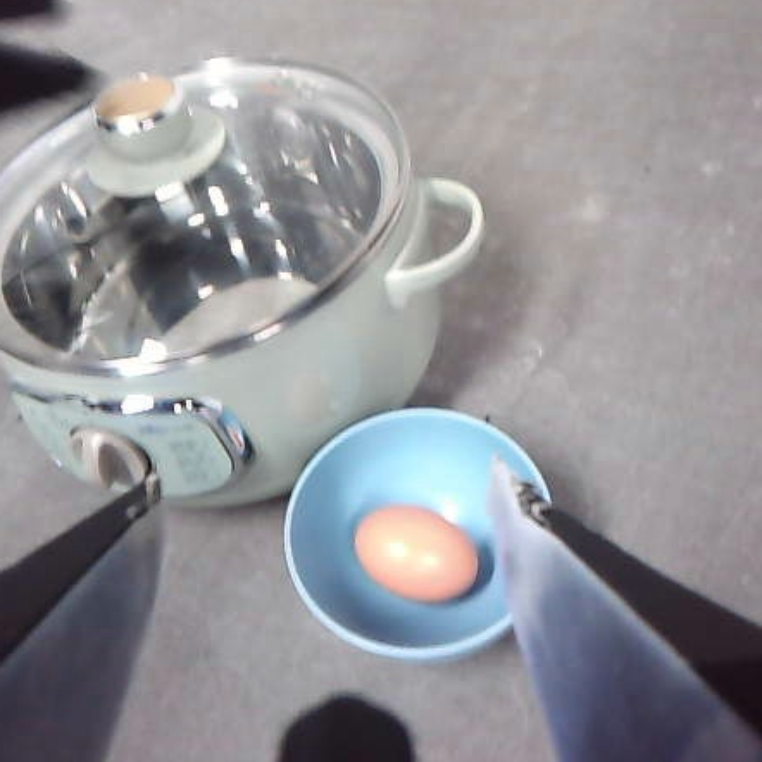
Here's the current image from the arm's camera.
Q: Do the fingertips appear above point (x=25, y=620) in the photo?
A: yes
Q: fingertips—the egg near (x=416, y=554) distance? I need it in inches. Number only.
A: 9.3
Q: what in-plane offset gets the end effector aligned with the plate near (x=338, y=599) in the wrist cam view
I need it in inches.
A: right: 0.1 and down: 6.5
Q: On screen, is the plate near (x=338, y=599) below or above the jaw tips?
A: below
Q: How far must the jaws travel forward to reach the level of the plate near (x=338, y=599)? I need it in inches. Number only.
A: 6.9
